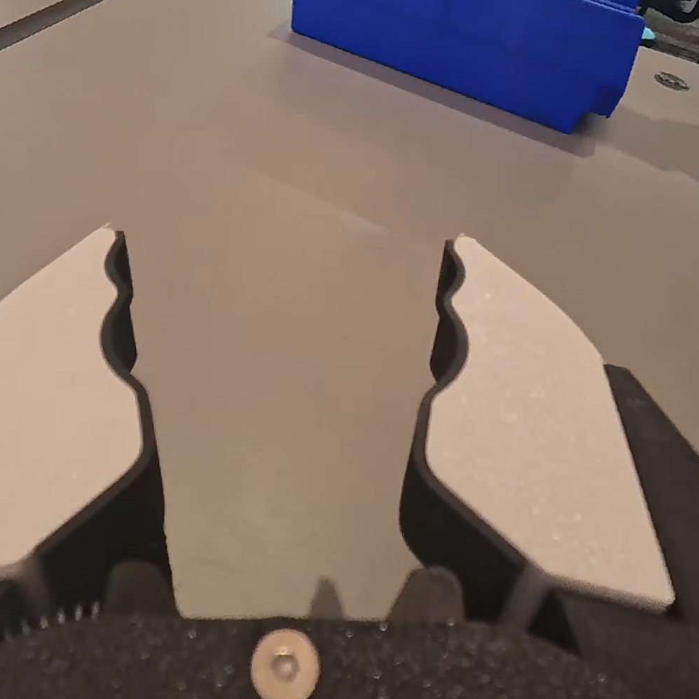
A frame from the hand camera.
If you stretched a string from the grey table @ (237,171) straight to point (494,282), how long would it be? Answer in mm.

284

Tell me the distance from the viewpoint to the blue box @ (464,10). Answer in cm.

42

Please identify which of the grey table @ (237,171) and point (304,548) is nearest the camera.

point (304,548)

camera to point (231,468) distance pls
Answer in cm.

24

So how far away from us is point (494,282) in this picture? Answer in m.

0.11

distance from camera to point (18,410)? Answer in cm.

8

